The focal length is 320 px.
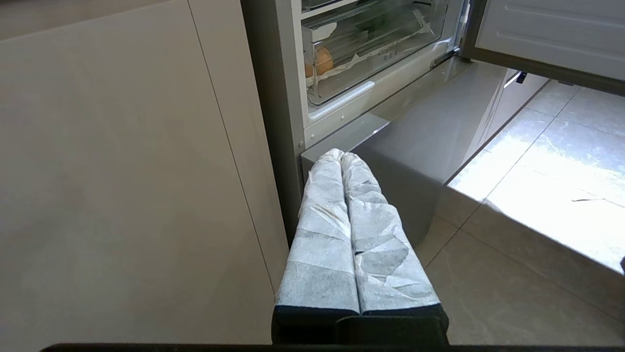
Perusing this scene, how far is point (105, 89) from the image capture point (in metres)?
0.338

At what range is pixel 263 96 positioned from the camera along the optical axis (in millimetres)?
536

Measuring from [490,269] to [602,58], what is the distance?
85.6 centimetres

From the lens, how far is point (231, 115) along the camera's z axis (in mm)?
470

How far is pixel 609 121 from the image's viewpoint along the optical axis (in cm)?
180.0

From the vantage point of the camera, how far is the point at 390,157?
0.713m

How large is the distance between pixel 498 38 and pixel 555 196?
3.557 feet

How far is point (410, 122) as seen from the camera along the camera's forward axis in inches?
27.85

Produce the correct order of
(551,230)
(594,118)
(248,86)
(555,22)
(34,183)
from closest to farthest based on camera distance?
(34,183) < (248,86) < (555,22) < (551,230) < (594,118)

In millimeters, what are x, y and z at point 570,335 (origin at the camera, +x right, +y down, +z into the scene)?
(859, 532, 1048)

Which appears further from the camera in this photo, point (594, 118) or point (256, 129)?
point (594, 118)

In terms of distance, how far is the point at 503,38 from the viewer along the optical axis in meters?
0.727

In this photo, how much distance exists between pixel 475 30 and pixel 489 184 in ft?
3.218

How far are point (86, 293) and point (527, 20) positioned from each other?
3.076 ft

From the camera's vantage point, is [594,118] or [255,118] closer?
[255,118]

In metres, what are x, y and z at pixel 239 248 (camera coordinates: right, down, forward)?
(-0.143, 0.145, 0.637)

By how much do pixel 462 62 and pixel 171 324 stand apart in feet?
2.922

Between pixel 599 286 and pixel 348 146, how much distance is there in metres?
1.227

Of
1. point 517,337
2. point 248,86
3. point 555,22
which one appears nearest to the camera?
point 248,86

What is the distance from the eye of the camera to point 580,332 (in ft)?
3.450

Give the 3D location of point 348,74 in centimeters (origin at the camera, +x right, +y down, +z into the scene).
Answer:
(7.5, -20.1, 63.9)

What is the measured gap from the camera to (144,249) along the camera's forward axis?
1.565 feet

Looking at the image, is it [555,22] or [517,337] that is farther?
[517,337]
